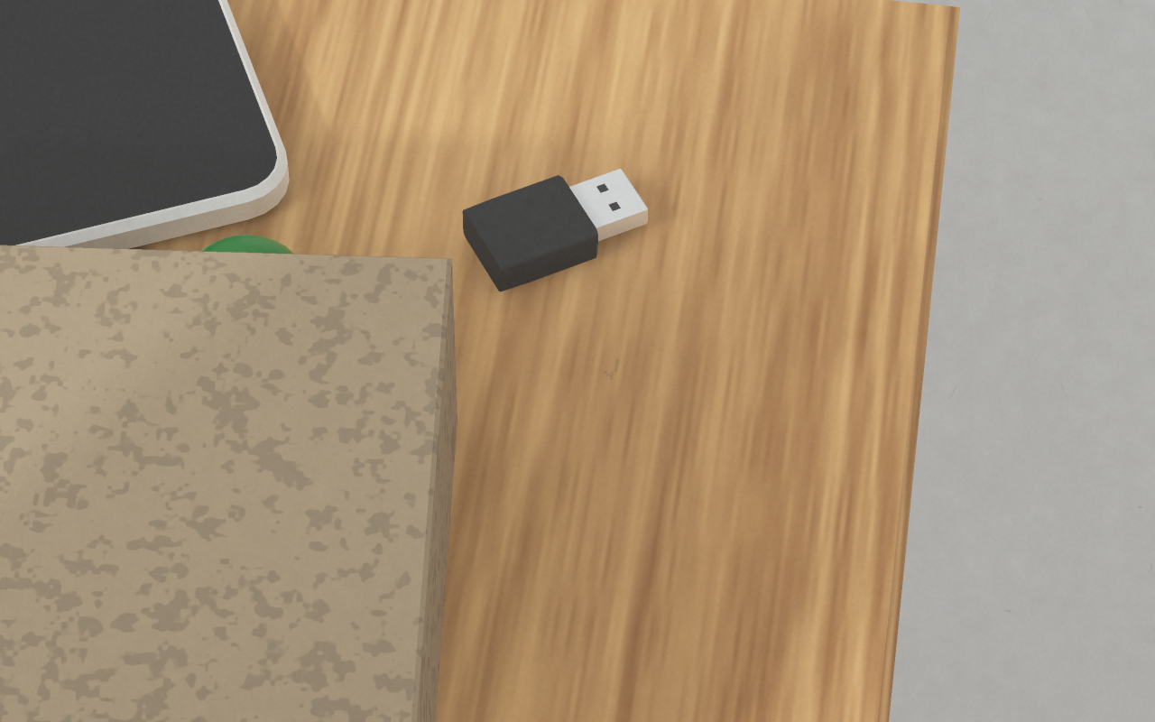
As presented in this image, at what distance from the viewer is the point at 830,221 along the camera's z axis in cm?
69.6

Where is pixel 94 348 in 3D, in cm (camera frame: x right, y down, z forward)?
(-8.3, -0.2, 61.3)

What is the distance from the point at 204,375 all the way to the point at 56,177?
9.8 centimetres

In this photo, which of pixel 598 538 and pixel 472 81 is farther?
pixel 472 81

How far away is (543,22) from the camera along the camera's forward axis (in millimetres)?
731

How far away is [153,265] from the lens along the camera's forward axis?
625 millimetres

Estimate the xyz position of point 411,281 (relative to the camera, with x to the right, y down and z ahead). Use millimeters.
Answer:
(-29, -14, 623)

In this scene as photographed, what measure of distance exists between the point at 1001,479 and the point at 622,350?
979mm

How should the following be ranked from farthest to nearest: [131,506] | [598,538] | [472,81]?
1. [472,81]
2. [598,538]
3. [131,506]

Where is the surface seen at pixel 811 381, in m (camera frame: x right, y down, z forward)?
(0.044, 0.004, 0.670)

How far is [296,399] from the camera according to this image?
1.988 ft

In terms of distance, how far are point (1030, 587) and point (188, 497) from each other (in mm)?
1041

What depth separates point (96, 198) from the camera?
2.257ft

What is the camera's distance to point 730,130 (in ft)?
2.334

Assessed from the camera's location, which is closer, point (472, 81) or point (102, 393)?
point (102, 393)

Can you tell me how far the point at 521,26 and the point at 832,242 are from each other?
8.5 centimetres

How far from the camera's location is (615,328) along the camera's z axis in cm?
67.9

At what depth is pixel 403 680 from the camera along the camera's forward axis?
0.569 meters

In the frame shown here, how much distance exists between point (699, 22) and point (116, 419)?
18.3 cm

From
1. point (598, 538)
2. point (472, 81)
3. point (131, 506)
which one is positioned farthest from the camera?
point (472, 81)

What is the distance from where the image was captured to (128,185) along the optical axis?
2.264 feet

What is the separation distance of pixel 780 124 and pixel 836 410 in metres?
0.074
